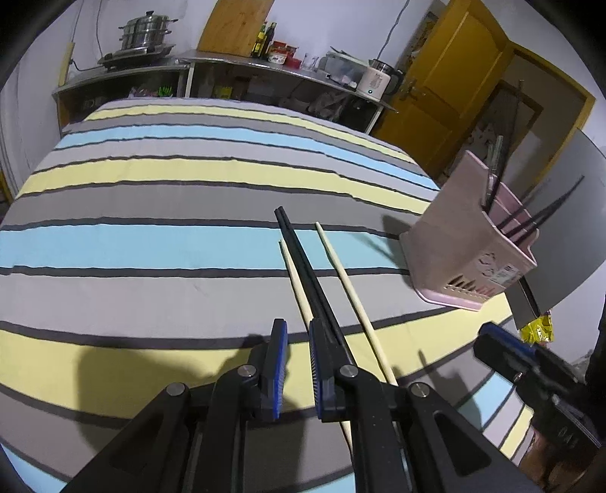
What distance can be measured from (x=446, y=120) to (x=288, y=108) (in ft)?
3.828

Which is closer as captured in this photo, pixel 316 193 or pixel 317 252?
pixel 317 252

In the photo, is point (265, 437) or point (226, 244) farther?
point (226, 244)

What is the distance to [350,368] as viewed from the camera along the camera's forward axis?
0.260 feet

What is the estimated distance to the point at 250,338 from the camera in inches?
5.65

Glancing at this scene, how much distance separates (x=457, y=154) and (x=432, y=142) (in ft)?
6.107

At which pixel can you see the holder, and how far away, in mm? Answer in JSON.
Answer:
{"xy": [454, 242], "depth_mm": 185}

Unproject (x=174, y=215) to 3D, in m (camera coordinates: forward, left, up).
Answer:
(0.176, 0.108, 0.042)

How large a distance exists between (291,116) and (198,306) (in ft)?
1.371

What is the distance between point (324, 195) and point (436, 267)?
0.482 ft

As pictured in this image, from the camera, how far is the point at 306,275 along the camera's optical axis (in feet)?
0.612

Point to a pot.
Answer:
[146, 32]

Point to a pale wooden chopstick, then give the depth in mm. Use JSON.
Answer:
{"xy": [297, 280], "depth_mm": 180}

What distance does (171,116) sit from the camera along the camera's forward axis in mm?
276

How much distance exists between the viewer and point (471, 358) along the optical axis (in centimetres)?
19.4

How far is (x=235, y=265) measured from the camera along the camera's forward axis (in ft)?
0.560

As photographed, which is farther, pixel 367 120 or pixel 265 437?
pixel 367 120

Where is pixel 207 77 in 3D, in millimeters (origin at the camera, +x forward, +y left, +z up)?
(885, 505, 1024)

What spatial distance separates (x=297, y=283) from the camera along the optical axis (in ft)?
0.587

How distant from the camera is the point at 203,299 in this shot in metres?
0.147

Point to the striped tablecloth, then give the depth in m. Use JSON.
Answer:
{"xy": [151, 247], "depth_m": 0.153}
